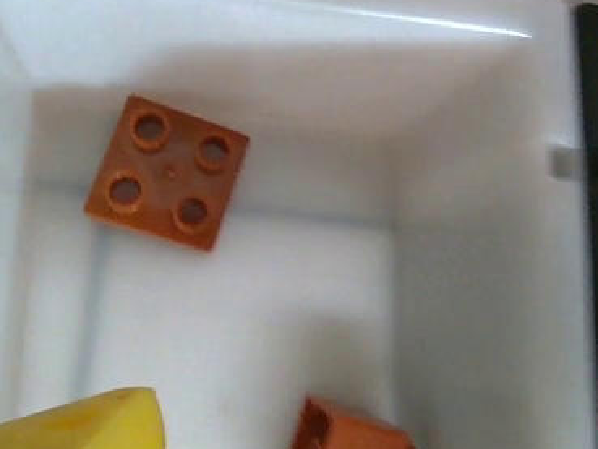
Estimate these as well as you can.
Which half of the frame is the better place to drop a tool that must not touch the part of the white tray at [396, 271], left or right?
left

To hide the orange-brown lego at [169, 167], which half of the photo should you cover, the left or right?
left

